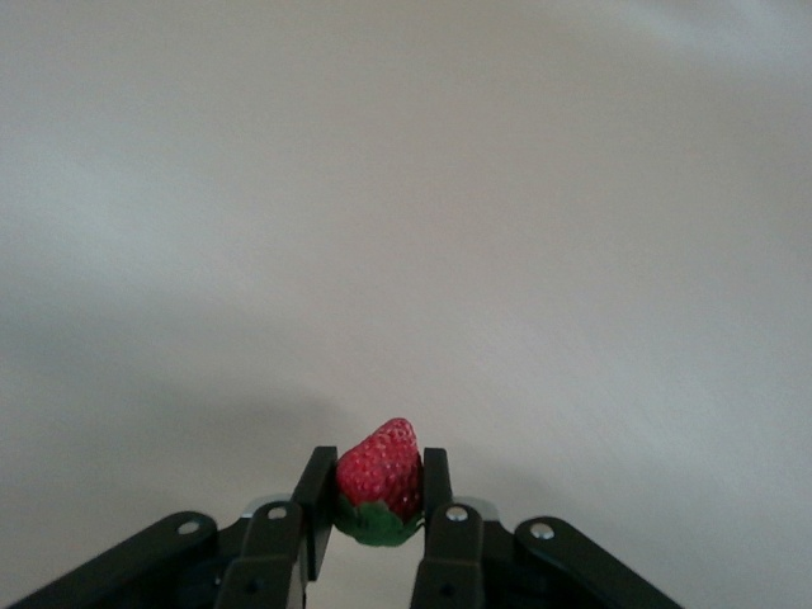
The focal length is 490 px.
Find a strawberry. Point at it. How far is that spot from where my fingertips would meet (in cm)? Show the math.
Where the fingertips would meet: pixel (379, 495), depth: about 16.4 cm
Strawberry: pixel (378, 475), depth: about 13.4 cm
Ahead = object depth - fingertip depth = 13.4 - 16.4 = -3.0 cm
Right of the fingertips: about 0.2 cm
Down from the fingertips: about -1.7 cm
Straight-line distance = sqrt(ahead^2 + right^2 + down^2) = sqrt((-3.0)^2 + 0.2^2 + (-1.7)^2) = 3.5 cm
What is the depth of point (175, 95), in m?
0.265
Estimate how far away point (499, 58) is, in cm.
27.8
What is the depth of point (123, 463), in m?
0.243
